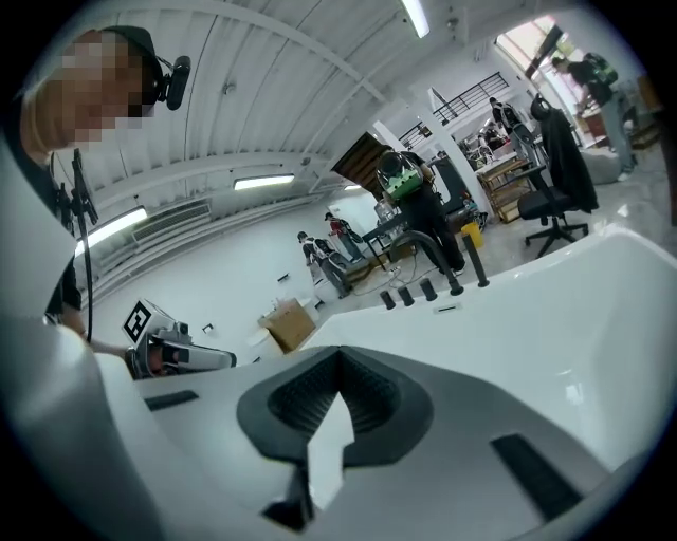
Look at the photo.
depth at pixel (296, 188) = 279 centimetres
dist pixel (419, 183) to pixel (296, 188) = 253 centimetres
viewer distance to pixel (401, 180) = 89 centimetres
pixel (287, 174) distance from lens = 187 centimetres
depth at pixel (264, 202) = 254 centimetres
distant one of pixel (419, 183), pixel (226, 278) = Pixel (226, 278)
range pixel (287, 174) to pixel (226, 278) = 169 centimetres
